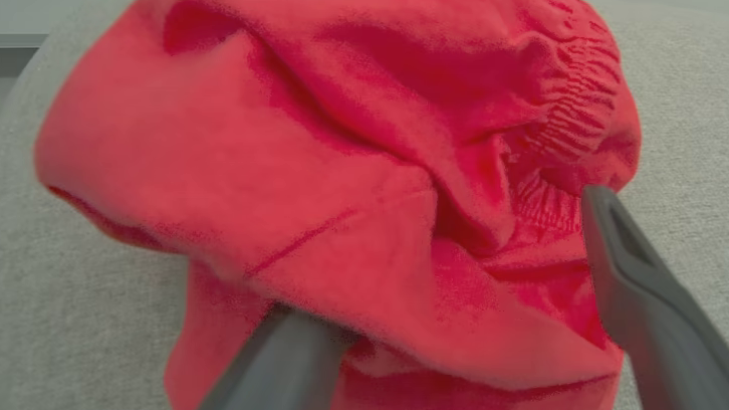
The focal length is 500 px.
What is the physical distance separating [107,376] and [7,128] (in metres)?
0.15

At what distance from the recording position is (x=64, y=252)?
0.20 meters

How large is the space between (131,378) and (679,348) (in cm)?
15.8

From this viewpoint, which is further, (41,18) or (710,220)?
(41,18)

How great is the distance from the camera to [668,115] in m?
0.26

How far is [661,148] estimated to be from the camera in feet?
0.78

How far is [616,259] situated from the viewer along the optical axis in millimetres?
80

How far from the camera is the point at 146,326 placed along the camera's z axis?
0.588 ft

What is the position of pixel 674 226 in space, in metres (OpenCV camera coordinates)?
(0.141, 0.011, 0.205)

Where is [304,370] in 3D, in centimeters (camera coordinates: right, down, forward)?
(-0.8, 2.3, 7.5)

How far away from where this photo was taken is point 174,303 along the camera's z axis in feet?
0.60

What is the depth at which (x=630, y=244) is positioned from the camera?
0.273 ft

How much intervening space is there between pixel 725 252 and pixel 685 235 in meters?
0.02

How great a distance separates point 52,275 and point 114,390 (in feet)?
0.17

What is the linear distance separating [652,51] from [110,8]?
0.34 meters

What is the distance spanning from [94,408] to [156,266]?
0.153 ft

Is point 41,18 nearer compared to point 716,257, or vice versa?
point 716,257

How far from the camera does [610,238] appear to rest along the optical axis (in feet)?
0.28

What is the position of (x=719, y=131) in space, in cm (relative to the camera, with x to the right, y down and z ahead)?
(20.7, -4.2, 25.1)

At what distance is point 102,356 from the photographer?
0.573 ft

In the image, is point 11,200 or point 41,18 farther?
point 41,18
